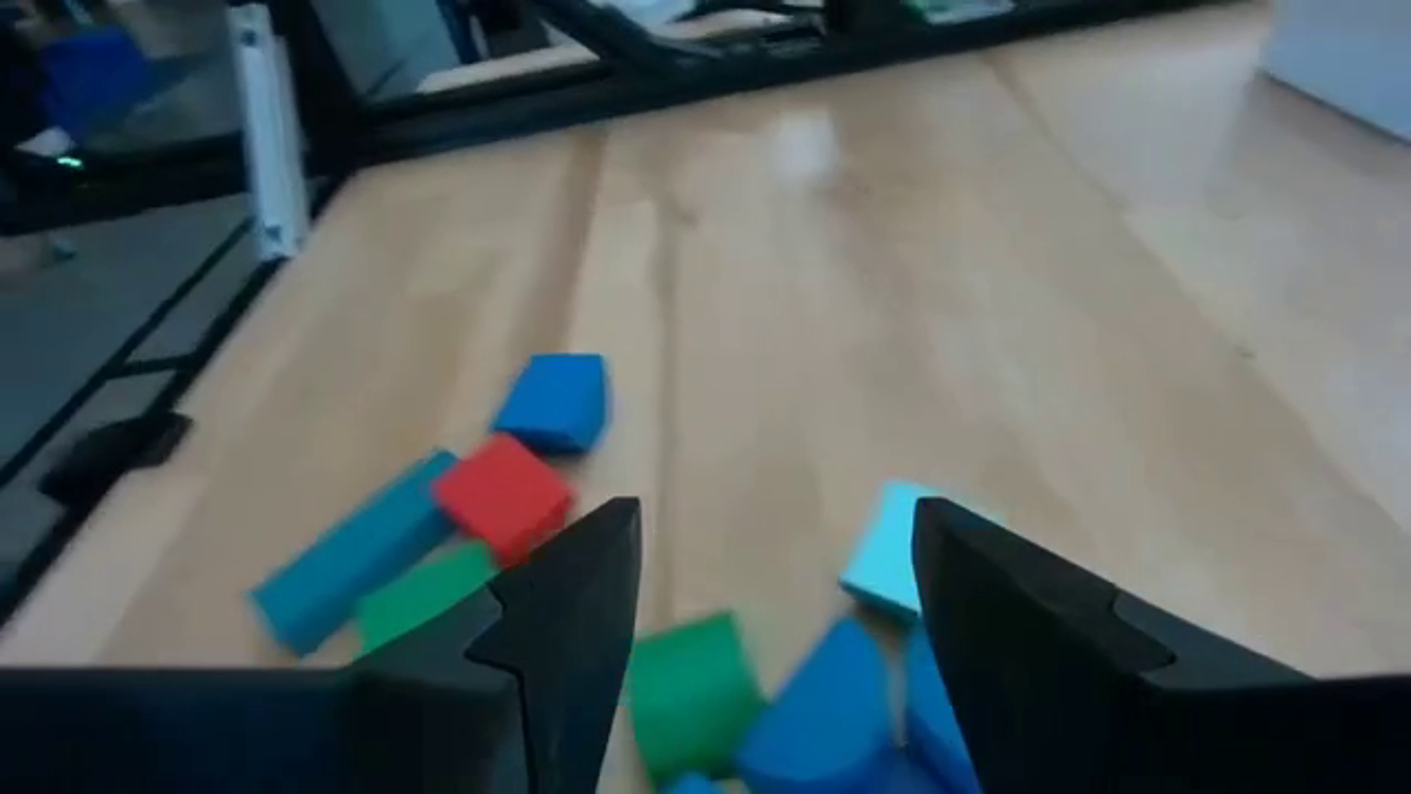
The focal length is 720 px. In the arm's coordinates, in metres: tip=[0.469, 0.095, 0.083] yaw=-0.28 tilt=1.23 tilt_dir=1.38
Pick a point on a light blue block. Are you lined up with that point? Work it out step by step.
Light blue block: at (887, 550)
Where the gripper would land if it went straight down: (829, 705)
Offset right in the image ≈ 0.020 m
Offset up in the image ≈ 0.043 m
Image right, in the arm's axes = (cos(yaw), sin(yaw)) = (cos(-0.28), sin(-0.28)) = (0.961, -0.276)
Image up, in the arm's axes = (-sin(yaw), cos(yaw)) = (0.276, 0.961)
Move = offset right × image right + offset up × image up = 0.020 × (0.961, -0.276) + 0.043 × (0.276, 0.961) = (0.031, 0.036) m
Goal = tip + move = (0.469, 0.095) + (0.031, 0.036) = (0.500, 0.131) m
Length of the move = √(0.031² + 0.036²) = 0.048 m
Lined up (within 0.02 m)? 0.048 ≥ 0.02, so no
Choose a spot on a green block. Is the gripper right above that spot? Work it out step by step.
Green block: at (688, 660)
Where the gripper would land if it went straight down: (829, 705)
Offset right in the image ≈ -0.032 m
Offset up in the image ≈ 0.019 m
Image right, in the arm's axes = (cos(yaw), sin(yaw)) = (cos(-0.28), sin(-0.28)) = (0.961, -0.276)
Image up, in the arm's axes = (-sin(yaw), cos(yaw)) = (0.276, 0.961)
Move = offset right × image right + offset up × image up = -0.032 × (0.961, -0.276) + 0.019 × (0.276, 0.961) = (-0.026, 0.027) m
Goal = tip + move = (0.469, 0.095) + (-0.026, 0.027) = (0.443, 0.122) m
Length of the move = √((-0.026)² + 0.027²) = 0.037 m
Lined up (within 0.02 m)? 0.037 ≥ 0.02, so no
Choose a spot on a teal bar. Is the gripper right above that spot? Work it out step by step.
Teal bar: at (349, 559)
Where the gripper would land if it went straight down: (829, 705)
Offset right in the image ≈ -0.139 m
Offset up in the image ≈ 0.061 m
Image right, in the arm's axes = (cos(yaw), sin(yaw)) = (cos(-0.28), sin(-0.28)) = (0.961, -0.276)
Image up, in the arm's axes = (-sin(yaw), cos(yaw)) = (0.276, 0.961)
Move = offset right × image right + offset up × image up = -0.139 × (0.961, -0.276) + 0.061 × (0.276, 0.961) = (-0.117, 0.097) m
Goal = tip + move = (0.469, 0.095) + (-0.117, 0.097) = (0.352, 0.192) m
Length of the move = √((-0.117)² + 0.097²) = 0.152 m
Lined up (within 0.02 m)? 0.152 ≥ 0.02, so no
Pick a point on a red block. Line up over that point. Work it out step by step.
Red block: at (508, 490)
Where the gripper would land if it went straight down: (829, 705)
Offset right in the image ≈ -0.089 m
Offset up in the image ≈ 0.076 m
Image right, in the arm's axes = (cos(yaw), sin(yaw)) = (cos(-0.28), sin(-0.28)) = (0.961, -0.276)
Image up, in the arm's axes = (-sin(yaw), cos(yaw)) = (0.276, 0.961)
Move = offset right × image right + offset up × image up = -0.089 × (0.961, -0.276) + 0.076 × (0.276, 0.961) = (-0.065, 0.098) m
Goal = tip + move = (0.469, 0.095) + (-0.065, 0.098) = (0.404, 0.193) m
Length of the move = √((-0.065)² + 0.098²) = 0.118 m
Lined up before the move (within 0.02 m)? 0.118 ≥ 0.02, so no
